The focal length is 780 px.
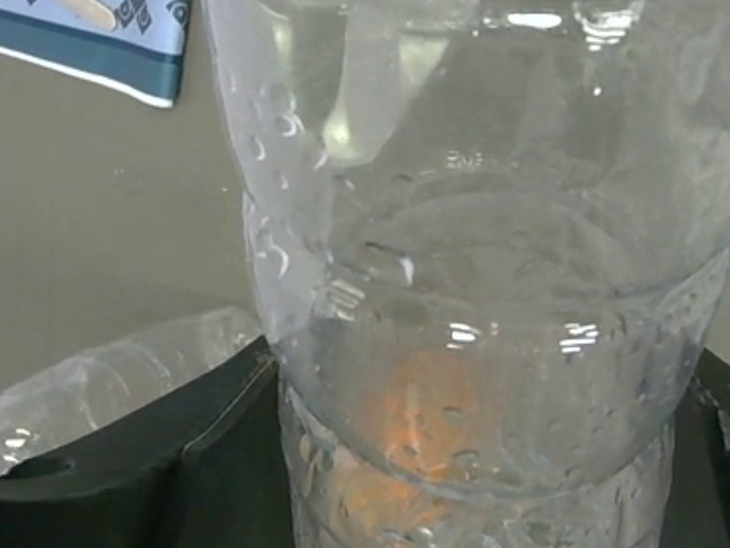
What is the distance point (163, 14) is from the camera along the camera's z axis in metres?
0.481

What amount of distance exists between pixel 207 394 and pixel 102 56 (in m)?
0.474

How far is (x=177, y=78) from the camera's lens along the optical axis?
49.4 cm

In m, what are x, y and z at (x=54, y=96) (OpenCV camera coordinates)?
(-0.211, -0.122, 0.553)

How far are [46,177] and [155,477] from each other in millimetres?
546

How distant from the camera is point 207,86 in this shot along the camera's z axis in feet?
1.620

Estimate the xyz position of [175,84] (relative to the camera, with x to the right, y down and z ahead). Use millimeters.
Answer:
(-117, -118, 494)

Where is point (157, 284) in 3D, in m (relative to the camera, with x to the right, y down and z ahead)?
(-0.138, 0.006, 0.546)

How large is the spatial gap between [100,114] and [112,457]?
0.495m

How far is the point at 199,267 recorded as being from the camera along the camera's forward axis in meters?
0.525

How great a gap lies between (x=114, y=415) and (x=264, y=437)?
0.323 m

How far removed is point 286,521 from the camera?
113 millimetres

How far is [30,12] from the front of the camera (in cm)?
54.4

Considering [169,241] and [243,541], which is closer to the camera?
[243,541]

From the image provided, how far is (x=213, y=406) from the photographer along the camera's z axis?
0.098 metres

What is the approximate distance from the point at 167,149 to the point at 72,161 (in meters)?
0.085

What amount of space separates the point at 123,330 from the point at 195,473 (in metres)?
0.511

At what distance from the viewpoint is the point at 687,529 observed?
9.5 centimetres

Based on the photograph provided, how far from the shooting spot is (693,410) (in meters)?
0.095
